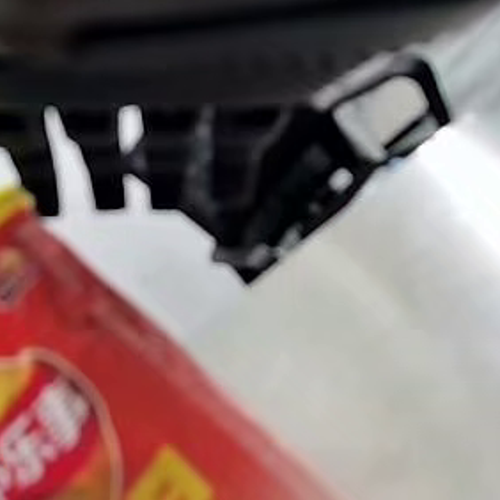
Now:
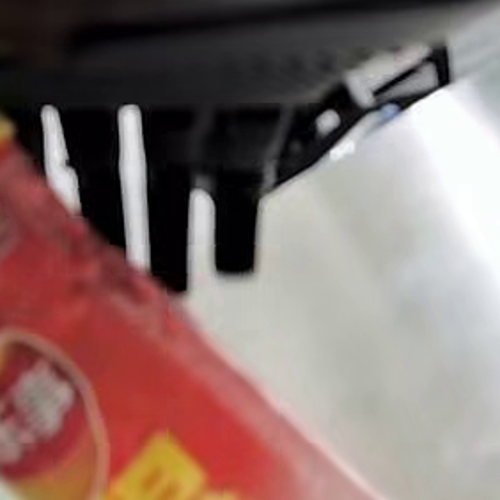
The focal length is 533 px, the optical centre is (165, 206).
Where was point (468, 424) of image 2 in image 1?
out of view
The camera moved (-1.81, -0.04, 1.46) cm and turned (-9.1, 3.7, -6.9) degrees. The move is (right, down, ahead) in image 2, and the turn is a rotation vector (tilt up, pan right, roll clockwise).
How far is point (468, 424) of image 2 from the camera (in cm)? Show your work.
Same point in image 1: out of view, so can't triangulate
Estimated depth ≈ 23.2 cm
